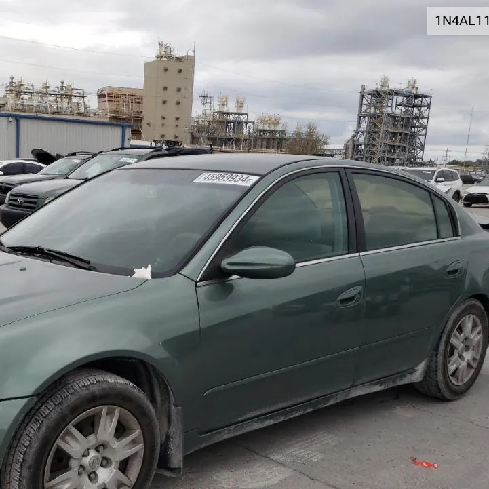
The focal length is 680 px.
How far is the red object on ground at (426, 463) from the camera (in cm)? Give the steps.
Endpoints: (411, 460), (438, 466)
True span ≈ 14.9 cm
Apparent span = sqrt((438 - 411)^2 + (466 - 460)^2) = 28 px
Depth = focal length * true span / apparent span = 680 * 14.9 / 28 = 361.9 cm
